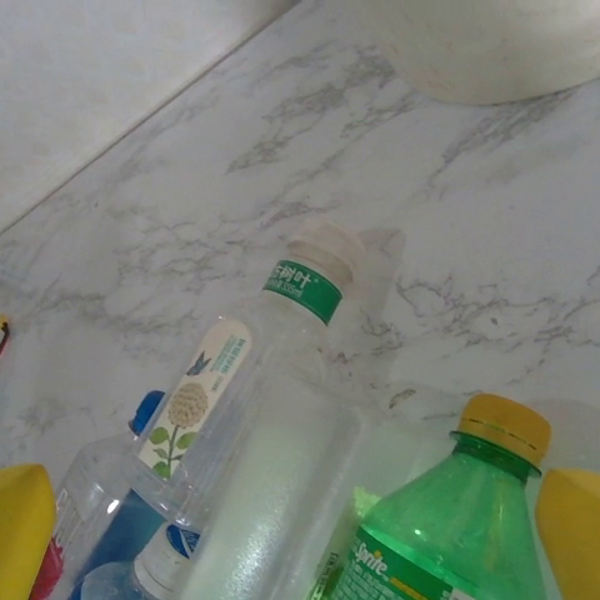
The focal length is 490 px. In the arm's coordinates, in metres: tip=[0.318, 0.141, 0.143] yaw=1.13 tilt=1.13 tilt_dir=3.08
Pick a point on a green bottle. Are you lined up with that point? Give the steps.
Green bottle: at (449, 536)
Going straight down, the gripper lands at: (460, 537)
Offset right in the image: about -0.004 m
Offset up in the image: about 0.001 m
Image right, in the arm's axes = (cos(yaw), sin(yaw)) = (cos(1.13), sin(1.13)) = (0.427, 0.904)
Image up, in the arm's axes = (-sin(yaw), cos(yaw)) = (-0.904, 0.427)
Move = offset right * image right + offset up * image up = -0.004 * (0.427, 0.904) + 0.001 * (-0.904, 0.427) = (-0.003, -0.003) m
Goal = tip + move = (0.318, 0.141) + (-0.003, -0.003) = (0.315, 0.138) m
Distance to move = sqrt((-0.003)^2 + (-0.003)^2) = 0.004 m
Lined up (within 0.02 m)? 0.004 < 0.02, so yes
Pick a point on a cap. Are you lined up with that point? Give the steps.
Cap: at (496, 419)
Going straight down, the gripper lands at: (460, 537)
Offset right in the image: about 0.013 m
Offset up in the image: about 0.037 m
Image right, in the arm's axes = (cos(yaw), sin(yaw)) = (cos(1.13), sin(1.13)) = (0.427, 0.904)
Image up, in the arm's axes = (-sin(yaw), cos(yaw)) = (-0.904, 0.427)
Move = offset right * image right + offset up * image up = 0.013 * (0.427, 0.904) + 0.037 * (-0.904, 0.427) = (-0.028, 0.028) m
Goal = tip + move = (0.318, 0.141) + (-0.028, 0.028) = (0.290, 0.169) m
Distance to move = sqrt((-0.028)^2 + 0.028^2) = 0.040 m
Lined up (within 0.02 m)? 0.040 >= 0.02, so no
